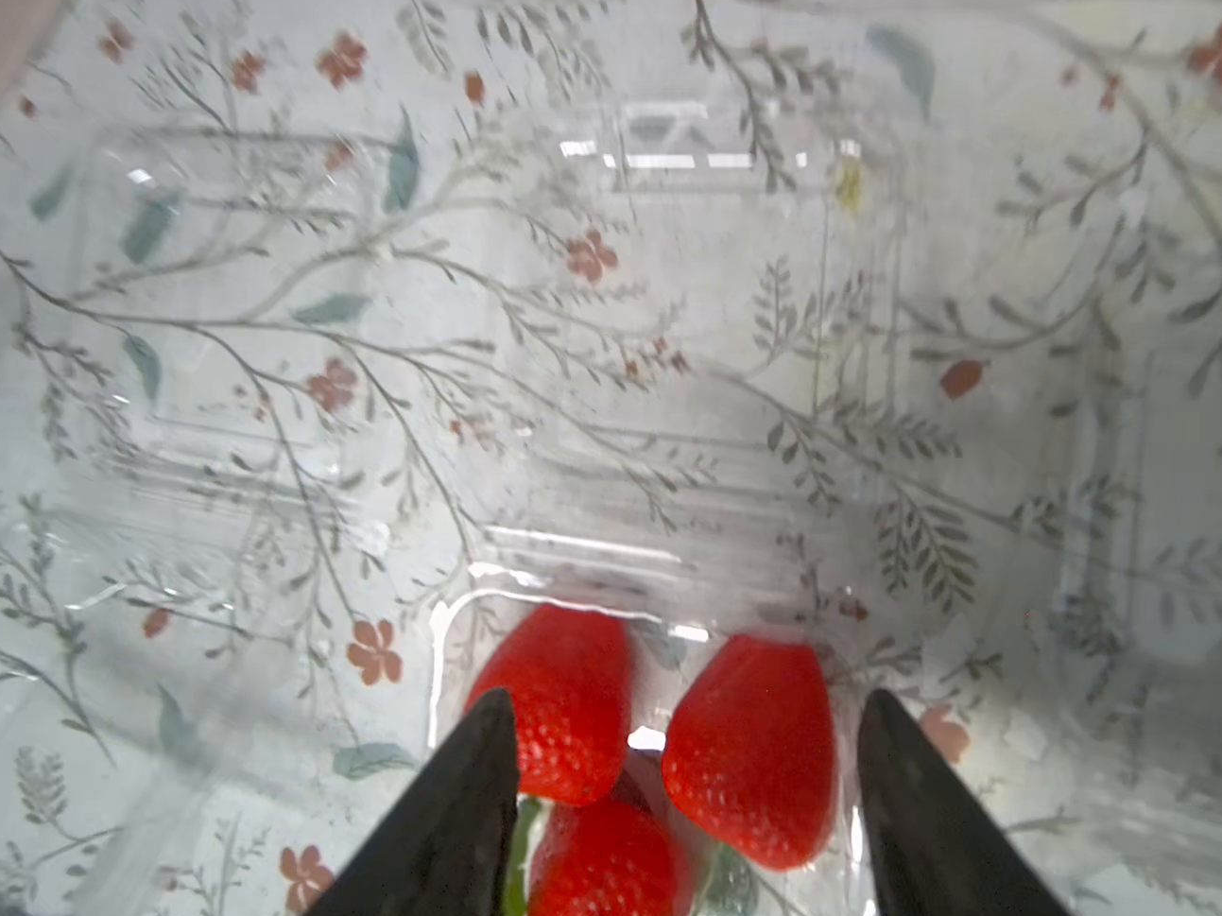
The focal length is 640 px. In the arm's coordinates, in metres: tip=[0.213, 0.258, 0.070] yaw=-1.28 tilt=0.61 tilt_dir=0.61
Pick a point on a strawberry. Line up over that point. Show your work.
Strawberry: pixel (749, 738)
Where the gripper would land: (755, 608)
Offset right in the image: about 0.002 m
Offset up in the image: about -0.016 m
Image right, in the arm's axes = (cos(yaw), sin(yaw)) = (cos(-1.28), sin(-1.28)) = (0.287, -0.958)
Image up, in the arm's axes = (-sin(yaw), cos(yaw)) = (0.958, 0.287)
Move = offset right * image right + offset up * image up = 0.002 * (0.287, -0.958) + (-0.016) * (0.958, 0.287) = (-0.015, -0.007) m
Target = tip + move = (0.213, 0.258) + (-0.015, -0.007) = (0.198, 0.251) m
Distance to move = sqrt((-0.015)^2 + (-0.007)^2) = 0.017 m
Lined up before the move (within 0.02 m)? 0.017 < 0.02, so yes
